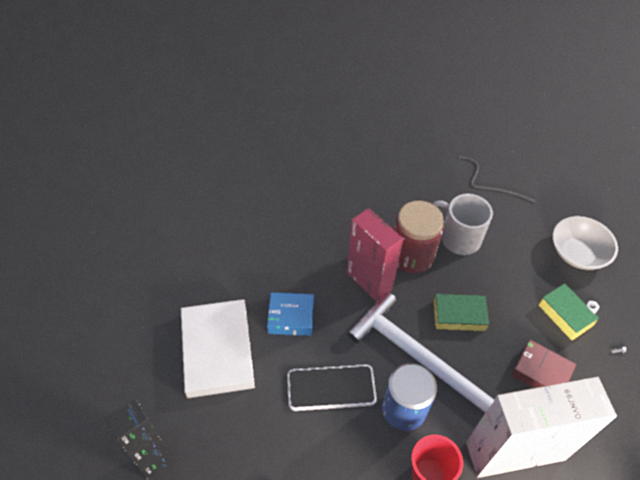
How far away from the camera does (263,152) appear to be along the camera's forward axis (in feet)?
4.574

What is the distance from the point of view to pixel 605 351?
1130 mm

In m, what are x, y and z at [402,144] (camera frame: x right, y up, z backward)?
(0.186, 0.215, -1.415)

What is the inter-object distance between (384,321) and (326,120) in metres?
0.543

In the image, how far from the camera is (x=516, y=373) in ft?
3.560

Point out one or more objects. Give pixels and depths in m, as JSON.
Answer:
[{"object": "can", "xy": [408, 396], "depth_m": 0.961}, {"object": "sponge", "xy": [568, 311], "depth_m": 1.142}]

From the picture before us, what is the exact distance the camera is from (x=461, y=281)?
3.969 feet

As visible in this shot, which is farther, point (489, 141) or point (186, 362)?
point (489, 141)

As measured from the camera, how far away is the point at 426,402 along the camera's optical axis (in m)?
0.957

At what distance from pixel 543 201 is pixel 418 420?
1.909 ft

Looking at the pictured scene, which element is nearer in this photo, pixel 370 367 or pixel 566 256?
pixel 370 367

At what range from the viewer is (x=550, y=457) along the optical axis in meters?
0.982

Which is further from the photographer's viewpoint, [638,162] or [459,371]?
[638,162]

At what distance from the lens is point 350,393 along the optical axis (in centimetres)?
106.8

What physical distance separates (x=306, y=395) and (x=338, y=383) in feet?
0.193

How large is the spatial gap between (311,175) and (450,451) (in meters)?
0.647

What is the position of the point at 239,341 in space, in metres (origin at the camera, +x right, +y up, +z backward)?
(-0.141, -0.177, -1.098)

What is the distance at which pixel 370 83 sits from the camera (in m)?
1.530
